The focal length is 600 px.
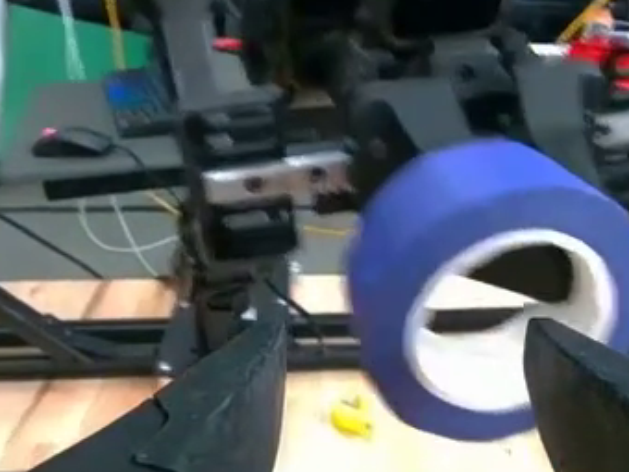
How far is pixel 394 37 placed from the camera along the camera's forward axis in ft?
0.66

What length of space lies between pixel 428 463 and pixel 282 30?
0.37 metres

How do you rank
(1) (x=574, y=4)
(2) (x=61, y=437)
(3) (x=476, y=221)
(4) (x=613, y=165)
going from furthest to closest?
(1) (x=574, y=4) > (2) (x=61, y=437) > (4) (x=613, y=165) > (3) (x=476, y=221)

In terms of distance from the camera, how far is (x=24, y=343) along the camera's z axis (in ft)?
2.08

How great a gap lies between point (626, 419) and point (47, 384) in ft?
2.01

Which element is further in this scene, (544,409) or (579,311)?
(579,311)

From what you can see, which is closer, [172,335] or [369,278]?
[369,278]

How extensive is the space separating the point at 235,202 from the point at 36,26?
11.813ft

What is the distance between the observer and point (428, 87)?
174mm

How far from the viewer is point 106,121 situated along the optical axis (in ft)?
3.75

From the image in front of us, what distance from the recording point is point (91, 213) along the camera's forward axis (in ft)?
9.61

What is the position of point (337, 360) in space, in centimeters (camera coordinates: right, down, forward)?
(2.5, 12.5, 60.0)

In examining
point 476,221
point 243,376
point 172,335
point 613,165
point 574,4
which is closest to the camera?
point 243,376

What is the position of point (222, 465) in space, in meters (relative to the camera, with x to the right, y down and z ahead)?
(-0.011, 0.027, 0.071)

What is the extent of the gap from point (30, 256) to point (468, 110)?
2.74 meters

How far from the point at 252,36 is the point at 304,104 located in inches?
1.88

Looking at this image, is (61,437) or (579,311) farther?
(61,437)

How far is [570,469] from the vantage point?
8.5 centimetres

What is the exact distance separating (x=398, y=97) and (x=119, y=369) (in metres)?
0.51

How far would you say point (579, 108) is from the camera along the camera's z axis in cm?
17.4

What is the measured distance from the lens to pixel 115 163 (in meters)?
0.98

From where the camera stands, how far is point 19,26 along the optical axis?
3287mm

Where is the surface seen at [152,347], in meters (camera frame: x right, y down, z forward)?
(-0.160, 0.111, 0.606)
